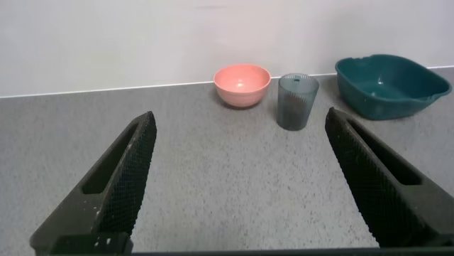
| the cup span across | 7 centimeters |
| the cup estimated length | 13 centimeters |
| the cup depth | 48 centimeters |
